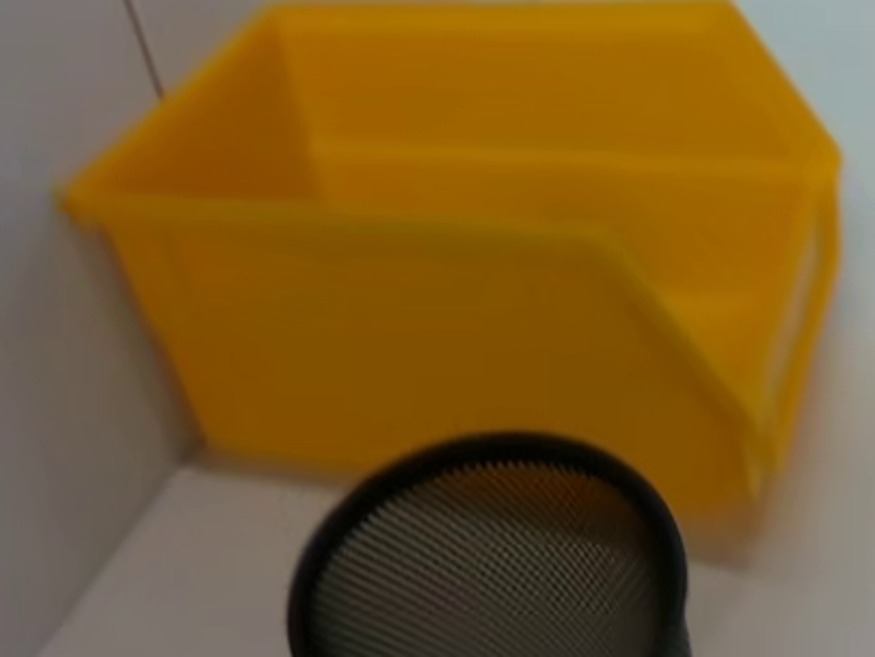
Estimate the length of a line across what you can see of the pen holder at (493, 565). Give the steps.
Physical size ≈ 8.1 cm
Edges: (301, 557), (683, 557)
Size in pixels = 683 - 301 = 382 px
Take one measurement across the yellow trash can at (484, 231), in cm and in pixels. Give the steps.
Physical size ≈ 24.6 cm
Edges: (89, 166), (833, 289)
Size in pixels = √((833 - 89)² + (289 - 166)²) = 754 px
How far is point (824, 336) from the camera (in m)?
0.470
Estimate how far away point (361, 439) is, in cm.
43.0
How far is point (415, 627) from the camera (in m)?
0.312
